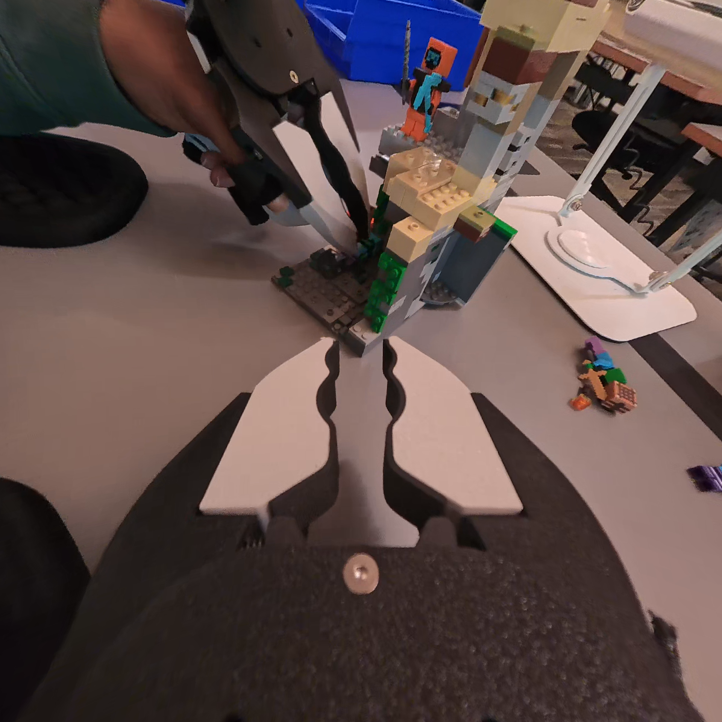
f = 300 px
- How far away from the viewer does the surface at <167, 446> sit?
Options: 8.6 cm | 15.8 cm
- 15.8 cm
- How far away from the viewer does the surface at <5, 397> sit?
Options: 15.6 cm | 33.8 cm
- 15.6 cm
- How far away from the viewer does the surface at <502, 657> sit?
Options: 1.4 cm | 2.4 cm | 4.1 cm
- 4.1 cm
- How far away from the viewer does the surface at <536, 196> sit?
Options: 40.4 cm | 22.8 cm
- 40.4 cm
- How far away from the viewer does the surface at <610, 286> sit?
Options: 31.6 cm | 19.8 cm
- 31.6 cm
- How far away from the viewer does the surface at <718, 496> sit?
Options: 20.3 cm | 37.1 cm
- 20.3 cm
